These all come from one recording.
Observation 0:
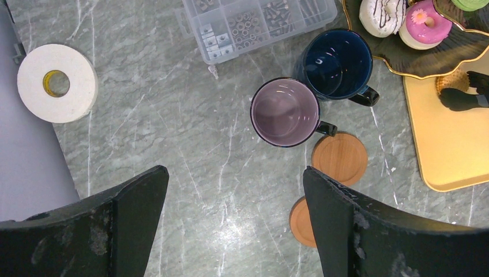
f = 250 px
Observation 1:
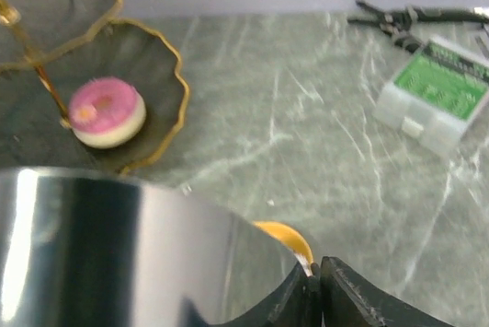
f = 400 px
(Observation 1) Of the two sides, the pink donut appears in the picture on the left.
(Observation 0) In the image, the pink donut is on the right.
